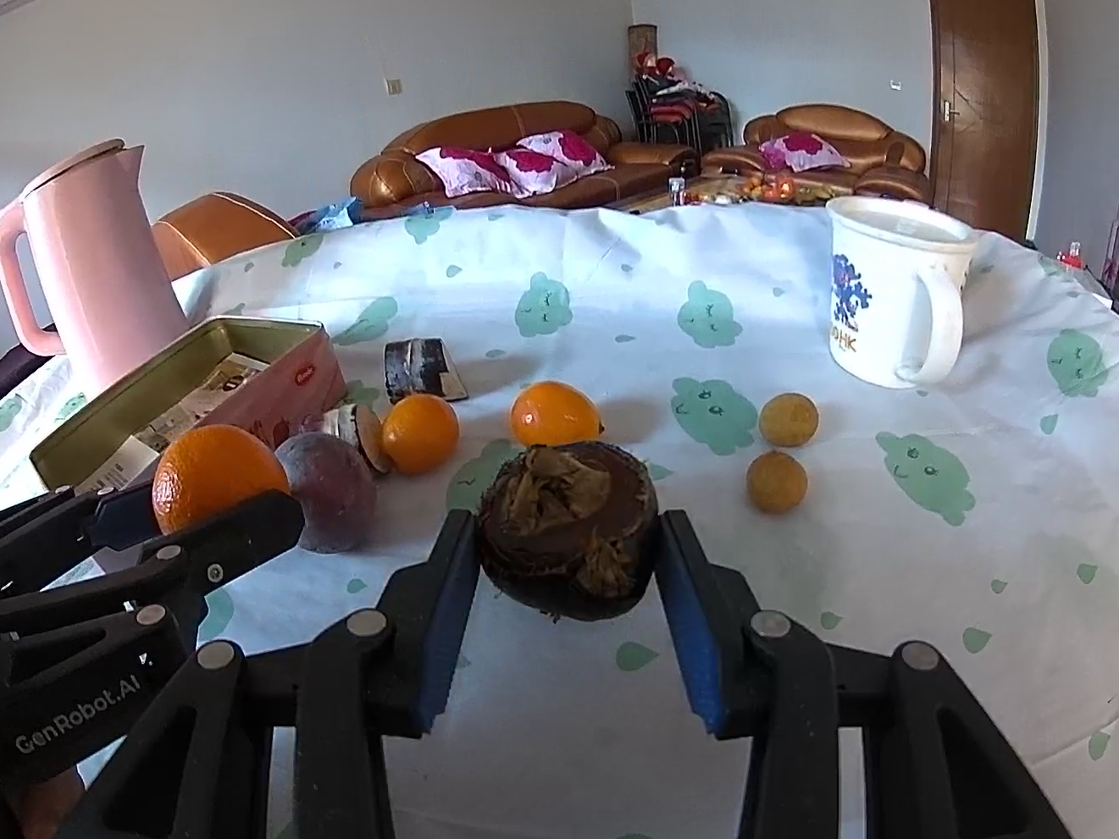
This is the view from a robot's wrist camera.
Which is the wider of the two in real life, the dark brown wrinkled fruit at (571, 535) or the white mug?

the white mug

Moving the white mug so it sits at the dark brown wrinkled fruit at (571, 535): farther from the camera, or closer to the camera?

closer

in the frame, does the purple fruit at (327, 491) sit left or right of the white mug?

left

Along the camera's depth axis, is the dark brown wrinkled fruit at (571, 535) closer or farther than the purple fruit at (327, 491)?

closer

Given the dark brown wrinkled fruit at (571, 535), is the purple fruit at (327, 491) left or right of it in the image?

left

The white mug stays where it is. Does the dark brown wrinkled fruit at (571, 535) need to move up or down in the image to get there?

up

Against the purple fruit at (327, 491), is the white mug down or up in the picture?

up

